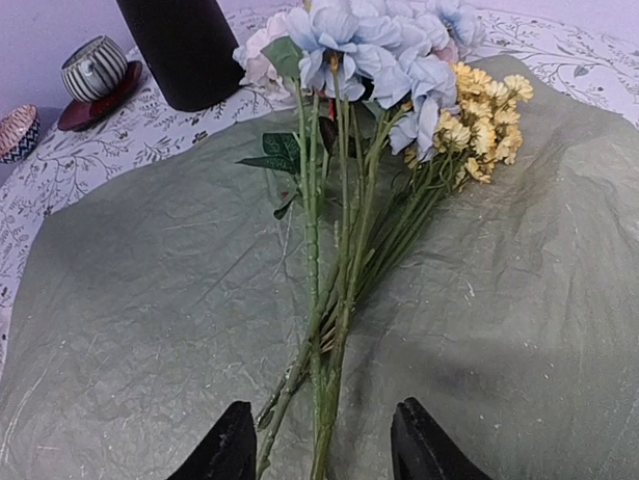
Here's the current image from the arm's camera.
- is the stems located at column 328, row 330 nearer to camera compared to the wrap located at column 141, row 300
(Y/N)
- Y.
- Please report the distance between the lens and the vase located at column 176, row 40. Use inches. Round it.
- The camera is 11 in from the vase located at column 176, row 40.
- need distance the stems located at column 328, row 330 to the vase located at column 176, row 40
Use inches. Round it.
- That's roughly 11 in.
- What is the distance between the wrap located at column 141, row 300 and the point at column 378, row 34, measured point to point (inches)? Round it.
- Approximately 9 in.
- distance from camera to the point at column 85, row 324 (inches)? Round it.
- Somewhere near 8 in.
- Which is nearer in depth, the point at column 476, row 84 or the point at column 267, row 34?
- the point at column 476, row 84
- Could you work out the distance between the point at column 81, row 390 and the point at column 598, row 67 (inches)? Round it.
- Looks like 21 in.
